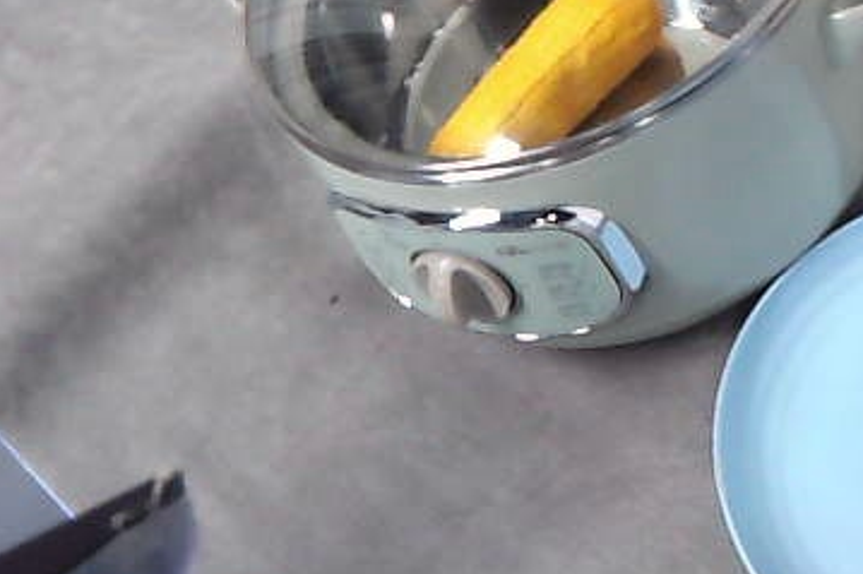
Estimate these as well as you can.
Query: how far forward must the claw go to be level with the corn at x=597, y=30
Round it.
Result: Close to 0.33 meters.
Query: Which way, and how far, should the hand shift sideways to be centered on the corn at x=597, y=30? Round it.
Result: For the corn at x=597, y=30: 0.01 meters right.
